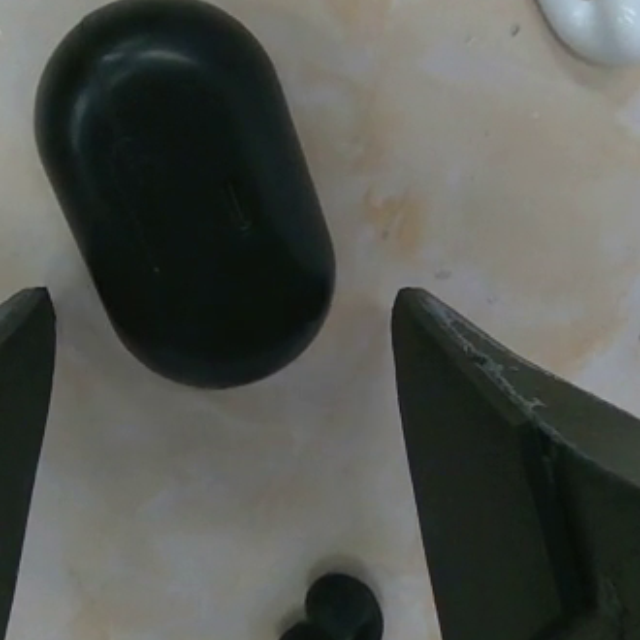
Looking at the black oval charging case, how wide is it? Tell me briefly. Around 3.8 cm across.
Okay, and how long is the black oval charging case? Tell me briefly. My estimate is 6.4 cm.
